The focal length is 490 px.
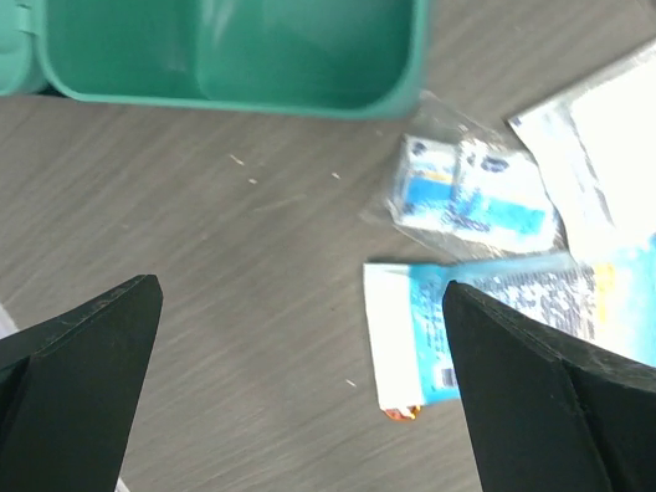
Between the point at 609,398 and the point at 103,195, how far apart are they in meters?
0.346

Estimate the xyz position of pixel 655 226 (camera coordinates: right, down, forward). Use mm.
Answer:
(174, -10, 263)

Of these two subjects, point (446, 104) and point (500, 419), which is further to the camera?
point (446, 104)

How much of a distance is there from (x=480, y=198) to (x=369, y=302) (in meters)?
0.091

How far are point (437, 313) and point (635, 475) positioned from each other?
0.741 feet

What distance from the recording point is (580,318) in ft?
0.921

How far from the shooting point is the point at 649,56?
251 millimetres

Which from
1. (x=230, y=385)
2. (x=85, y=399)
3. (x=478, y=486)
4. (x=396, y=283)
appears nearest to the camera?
(x=85, y=399)

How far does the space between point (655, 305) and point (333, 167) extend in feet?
0.642

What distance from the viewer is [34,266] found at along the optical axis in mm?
373

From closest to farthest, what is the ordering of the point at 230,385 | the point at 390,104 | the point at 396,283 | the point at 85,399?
the point at 85,399, the point at 390,104, the point at 396,283, the point at 230,385

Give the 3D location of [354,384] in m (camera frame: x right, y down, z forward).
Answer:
(0.018, 0.092, 0.328)

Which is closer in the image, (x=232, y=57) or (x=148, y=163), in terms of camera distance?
(x=232, y=57)

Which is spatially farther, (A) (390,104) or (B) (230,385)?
(B) (230,385)

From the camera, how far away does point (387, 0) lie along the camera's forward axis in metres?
0.274

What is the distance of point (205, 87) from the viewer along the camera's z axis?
1.013ft

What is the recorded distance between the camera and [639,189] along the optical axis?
0.260 metres

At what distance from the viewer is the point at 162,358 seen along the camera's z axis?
361 millimetres

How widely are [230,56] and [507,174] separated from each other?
0.182m

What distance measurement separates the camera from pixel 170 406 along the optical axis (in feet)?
1.208

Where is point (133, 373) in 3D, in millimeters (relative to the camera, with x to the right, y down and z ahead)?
(-51, 33, 126)

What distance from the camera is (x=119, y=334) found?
116mm

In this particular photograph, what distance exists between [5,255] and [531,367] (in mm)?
411
